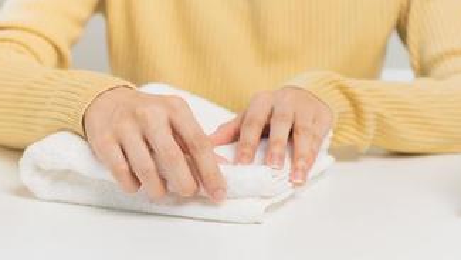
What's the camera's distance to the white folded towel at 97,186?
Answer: about 174.2 cm
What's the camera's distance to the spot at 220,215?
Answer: about 168.8 cm
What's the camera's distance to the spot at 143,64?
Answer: about 230.6 cm
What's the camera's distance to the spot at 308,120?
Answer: about 182.5 cm
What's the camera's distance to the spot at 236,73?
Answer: about 229.1 cm
